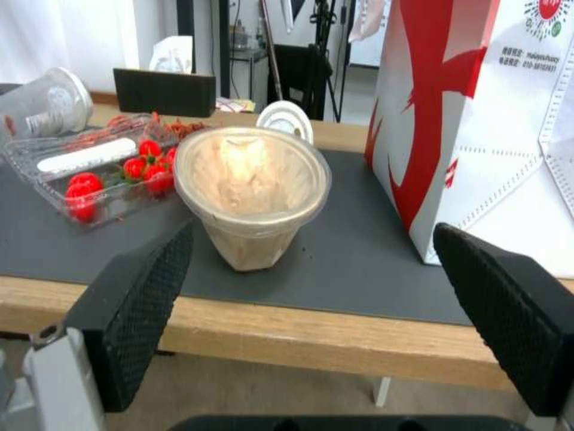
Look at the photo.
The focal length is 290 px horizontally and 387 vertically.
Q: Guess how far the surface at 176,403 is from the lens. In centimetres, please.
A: 103.9
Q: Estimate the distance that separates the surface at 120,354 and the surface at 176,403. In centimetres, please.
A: 114.2
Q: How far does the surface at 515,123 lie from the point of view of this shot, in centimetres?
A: 26.4
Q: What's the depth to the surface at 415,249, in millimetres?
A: 339
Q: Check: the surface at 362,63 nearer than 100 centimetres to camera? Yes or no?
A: no
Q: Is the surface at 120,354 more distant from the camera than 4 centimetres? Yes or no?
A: yes
